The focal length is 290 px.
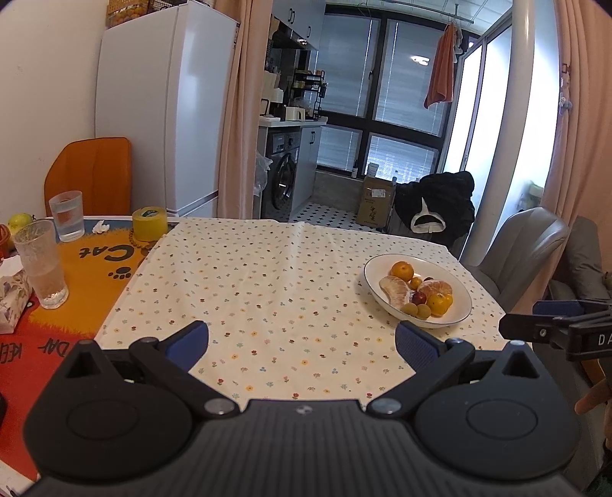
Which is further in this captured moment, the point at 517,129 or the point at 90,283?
the point at 517,129

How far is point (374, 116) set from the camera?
2.604m

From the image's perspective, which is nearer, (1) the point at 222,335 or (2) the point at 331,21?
(1) the point at 222,335

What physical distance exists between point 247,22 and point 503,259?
65.76 inches

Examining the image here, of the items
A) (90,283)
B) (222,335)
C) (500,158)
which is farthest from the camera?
(500,158)

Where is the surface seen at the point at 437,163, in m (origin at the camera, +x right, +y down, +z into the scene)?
(1.375, -0.949, 2.581)

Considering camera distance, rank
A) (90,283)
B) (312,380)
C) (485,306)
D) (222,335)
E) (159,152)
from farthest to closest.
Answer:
(159,152)
(485,306)
(90,283)
(222,335)
(312,380)

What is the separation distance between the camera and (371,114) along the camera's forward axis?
8.523 ft

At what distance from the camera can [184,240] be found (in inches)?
21.66

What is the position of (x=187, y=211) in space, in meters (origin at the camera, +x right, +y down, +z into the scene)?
(-0.487, -0.185, 1.122)

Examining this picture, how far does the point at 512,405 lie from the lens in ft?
0.158

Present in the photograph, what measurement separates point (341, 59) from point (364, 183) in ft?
4.595

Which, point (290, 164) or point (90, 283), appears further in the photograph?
point (290, 164)

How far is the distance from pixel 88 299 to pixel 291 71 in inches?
115.17

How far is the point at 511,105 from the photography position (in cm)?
98.1

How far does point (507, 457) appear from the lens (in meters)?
0.034

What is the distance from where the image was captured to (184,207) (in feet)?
3.594

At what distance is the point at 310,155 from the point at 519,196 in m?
1.907

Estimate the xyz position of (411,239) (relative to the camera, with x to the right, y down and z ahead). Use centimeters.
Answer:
(29.3, -4.3, 73.0)

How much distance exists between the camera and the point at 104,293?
37.7 centimetres

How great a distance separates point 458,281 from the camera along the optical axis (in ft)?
1.598

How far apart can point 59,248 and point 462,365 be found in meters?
0.700

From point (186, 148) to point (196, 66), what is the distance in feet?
1.102
